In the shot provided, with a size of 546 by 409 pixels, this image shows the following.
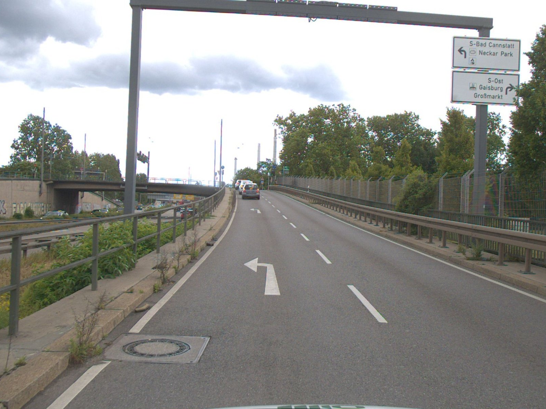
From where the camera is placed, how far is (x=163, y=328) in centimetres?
658

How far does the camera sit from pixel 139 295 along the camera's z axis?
7.94 m

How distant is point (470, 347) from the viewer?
5.94 m

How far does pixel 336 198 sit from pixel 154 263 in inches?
1053

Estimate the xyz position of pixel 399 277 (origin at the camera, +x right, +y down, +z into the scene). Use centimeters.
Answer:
(252, 140, 1093)

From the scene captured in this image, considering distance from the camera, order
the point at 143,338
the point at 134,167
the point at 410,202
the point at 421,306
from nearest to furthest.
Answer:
the point at 143,338
the point at 421,306
the point at 134,167
the point at 410,202

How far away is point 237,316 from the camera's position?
23.9 feet

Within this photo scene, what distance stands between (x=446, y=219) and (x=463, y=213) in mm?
1673

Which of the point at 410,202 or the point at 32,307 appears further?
the point at 410,202

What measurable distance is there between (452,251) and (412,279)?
210 inches

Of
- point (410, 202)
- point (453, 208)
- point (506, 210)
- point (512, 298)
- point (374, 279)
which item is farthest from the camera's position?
point (410, 202)

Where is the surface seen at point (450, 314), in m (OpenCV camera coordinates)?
(2.47, 1.45, 7.59)

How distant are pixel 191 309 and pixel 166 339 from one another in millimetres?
1410

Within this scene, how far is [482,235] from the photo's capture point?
530 inches

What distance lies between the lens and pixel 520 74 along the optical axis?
54.2 ft

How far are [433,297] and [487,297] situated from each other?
926 millimetres

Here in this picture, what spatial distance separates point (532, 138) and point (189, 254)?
27.9ft

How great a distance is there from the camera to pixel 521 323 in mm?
7083

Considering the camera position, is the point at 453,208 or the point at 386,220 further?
the point at 386,220

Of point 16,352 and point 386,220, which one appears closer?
point 16,352

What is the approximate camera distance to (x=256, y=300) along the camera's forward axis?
833cm

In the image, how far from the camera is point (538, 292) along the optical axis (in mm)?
9517

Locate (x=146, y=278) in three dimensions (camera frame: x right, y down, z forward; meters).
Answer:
(-2.14, 1.20, 9.42)
